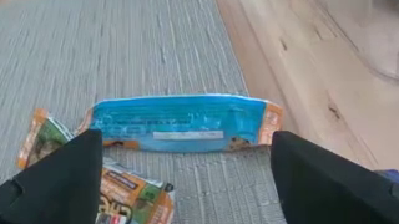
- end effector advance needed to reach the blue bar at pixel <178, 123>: 5 inches
